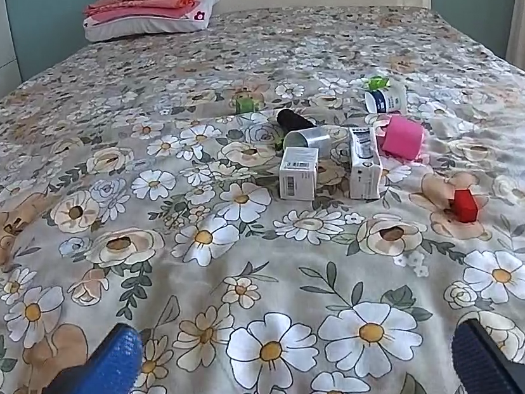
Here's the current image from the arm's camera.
Suppose the black cylinder located at (293, 120) is centered in the frame; which way should the camera turn to center the pink roll instead, left or right?
Right.
Suppose the black cylinder located at (293, 120) is to be moved into the pink roll's column of the photo. Is the needed shift toward the left?
No.
